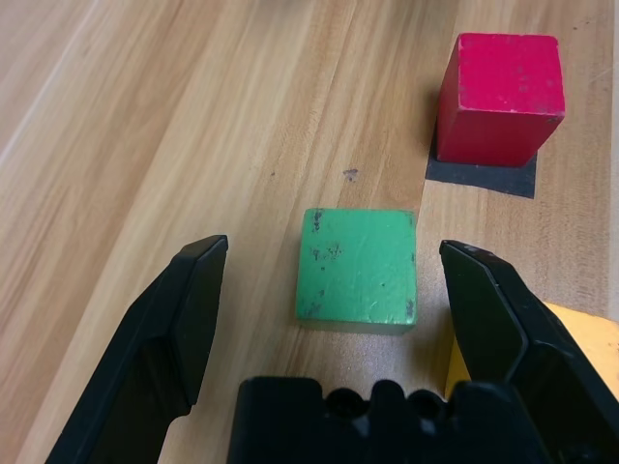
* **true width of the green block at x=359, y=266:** 1.6 inches
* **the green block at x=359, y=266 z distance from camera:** 5.1 inches
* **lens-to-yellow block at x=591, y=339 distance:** 4.5 inches
